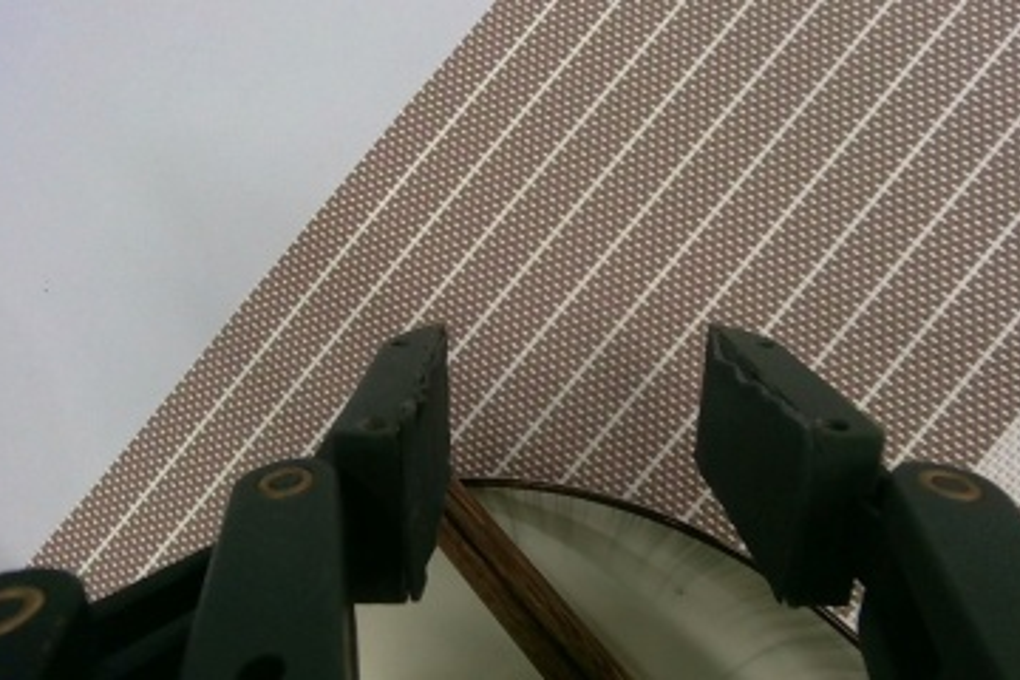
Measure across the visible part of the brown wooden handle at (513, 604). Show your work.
Actual size: about 1.1 cm
Edge pixels: (497, 619), (544, 579)
Size in pixels = sqrt((544 - 497)^2 + (619 - 579)^2) = 62 px
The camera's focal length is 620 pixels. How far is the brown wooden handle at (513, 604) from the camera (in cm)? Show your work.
Depth = focal length * actual size / size in pixels = 620 * 1.1 / 62 = 11.0 cm
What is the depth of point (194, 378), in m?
0.155
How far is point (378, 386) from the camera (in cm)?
8.3
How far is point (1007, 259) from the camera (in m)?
0.131
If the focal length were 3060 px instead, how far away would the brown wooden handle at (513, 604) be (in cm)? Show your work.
Depth = focal length * actual size / size in pixels = 3060 * 1.1 / 62 = 54.3 cm
